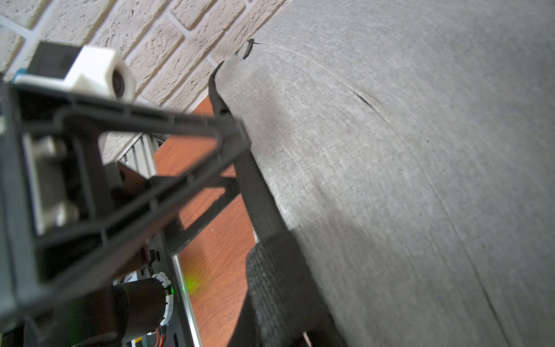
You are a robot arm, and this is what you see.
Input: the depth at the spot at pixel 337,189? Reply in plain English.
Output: Measured from the camera, the spot at pixel 337,189 is 3.7 inches away.
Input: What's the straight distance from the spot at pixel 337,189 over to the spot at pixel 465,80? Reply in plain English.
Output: The direct distance between the spot at pixel 337,189 and the spot at pixel 465,80 works out to 3.5 inches.
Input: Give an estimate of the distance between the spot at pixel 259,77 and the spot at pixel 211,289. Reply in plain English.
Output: The distance from the spot at pixel 259,77 to the spot at pixel 211,289 is 9.9 inches.
